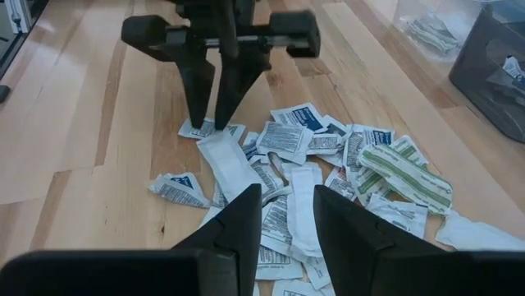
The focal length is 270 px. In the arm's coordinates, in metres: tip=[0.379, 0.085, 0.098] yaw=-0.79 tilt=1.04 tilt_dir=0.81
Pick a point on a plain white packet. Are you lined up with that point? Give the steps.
Plain white packet: pixel (405, 214)
Where the gripper would land if lowered straight down: (282, 264)
Offset right in the picture ≈ 0.100 m
Offset up in the picture ≈ 0.039 m
Picture right, in the arm's axes = (cos(yaw), sin(yaw)) = (cos(-0.79), sin(-0.79)) = (0.704, -0.710)
Picture up, in the arm's axes = (-sin(yaw), cos(yaw)) = (0.710, 0.704)
Move = offset right × picture right + offset up × picture up = 0.100 × (0.704, -0.710) + 0.039 × (0.710, 0.704) = (0.098, -0.044) m
New position = tip + move = (0.379, 0.085) + (0.098, -0.044) = (0.477, 0.041) m
Distance to move = √(0.098² + (-0.044)²) = 0.107 m
Lined up (within 0.02 m)? 0.107 ≥ 0.02, so no
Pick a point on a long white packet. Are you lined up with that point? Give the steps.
Long white packet: pixel (235, 175)
Where the gripper would land if lowered straight down: (282, 264)
Offset right in the picture ≈ -0.037 m
Offset up in the picture ≈ 0.073 m
Picture right, in the arm's axes = (cos(yaw), sin(yaw)) = (cos(-0.79), sin(-0.79)) = (0.704, -0.710)
Picture up, in the arm's axes = (-sin(yaw), cos(yaw)) = (0.710, 0.704)
Move = offset right × picture right + offset up × picture up = -0.037 × (0.704, -0.710) + 0.073 × (0.710, 0.704) = (0.026, 0.078) m
New position = tip + move = (0.379, 0.085) + (0.026, 0.078) = (0.405, 0.163) m
Distance to move = √(0.026² + 0.078²) = 0.082 m
Lined up (within 0.02 m)? 0.082 ≥ 0.02, so no
